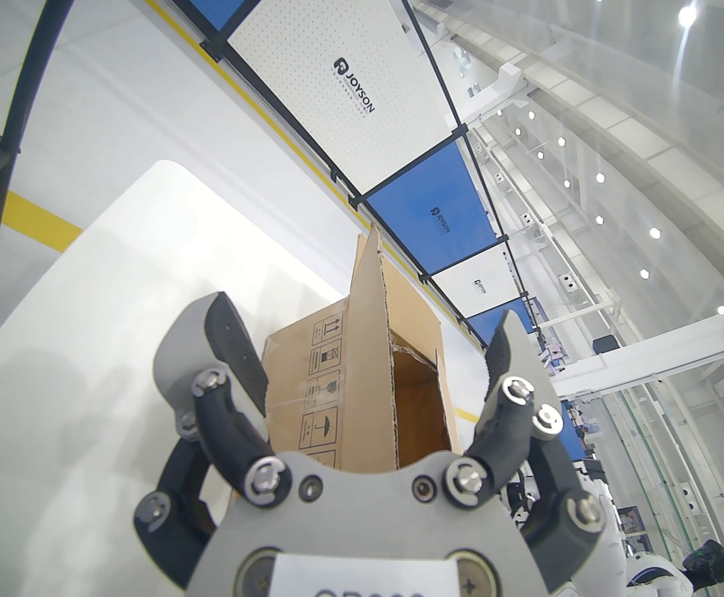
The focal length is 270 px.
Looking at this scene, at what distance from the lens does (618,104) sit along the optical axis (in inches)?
177.53

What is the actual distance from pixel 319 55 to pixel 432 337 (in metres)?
2.092

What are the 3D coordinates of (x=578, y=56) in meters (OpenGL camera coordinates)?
(3.988, 4.628, -4.648)

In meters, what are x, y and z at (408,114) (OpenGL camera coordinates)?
(0.292, 1.396, -2.010)

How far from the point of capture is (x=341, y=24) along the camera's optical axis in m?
1.568

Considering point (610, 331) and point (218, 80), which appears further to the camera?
point (610, 331)

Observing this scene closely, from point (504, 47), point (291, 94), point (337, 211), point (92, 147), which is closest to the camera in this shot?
point (92, 147)

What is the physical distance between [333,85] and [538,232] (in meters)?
5.558

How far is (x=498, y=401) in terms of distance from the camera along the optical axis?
0.081 meters

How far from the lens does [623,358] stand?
15.139 ft

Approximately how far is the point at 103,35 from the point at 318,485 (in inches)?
74.10

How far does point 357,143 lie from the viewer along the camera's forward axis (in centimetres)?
217.8

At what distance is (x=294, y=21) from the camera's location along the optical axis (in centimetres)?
154.6

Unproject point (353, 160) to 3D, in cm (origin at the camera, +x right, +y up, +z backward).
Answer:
(-14.2, 118.3, -230.0)

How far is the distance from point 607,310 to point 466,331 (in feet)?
10.807

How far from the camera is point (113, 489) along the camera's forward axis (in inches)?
8.20

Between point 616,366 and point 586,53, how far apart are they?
5780mm

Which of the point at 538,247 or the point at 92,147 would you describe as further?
the point at 538,247

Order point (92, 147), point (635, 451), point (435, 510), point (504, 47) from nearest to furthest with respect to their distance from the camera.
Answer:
point (435, 510) → point (92, 147) → point (635, 451) → point (504, 47)

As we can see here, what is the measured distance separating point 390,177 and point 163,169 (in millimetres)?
2315

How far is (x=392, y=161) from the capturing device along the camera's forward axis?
230.9 centimetres

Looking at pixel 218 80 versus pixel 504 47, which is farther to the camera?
pixel 504 47

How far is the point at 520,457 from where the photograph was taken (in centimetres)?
6.7
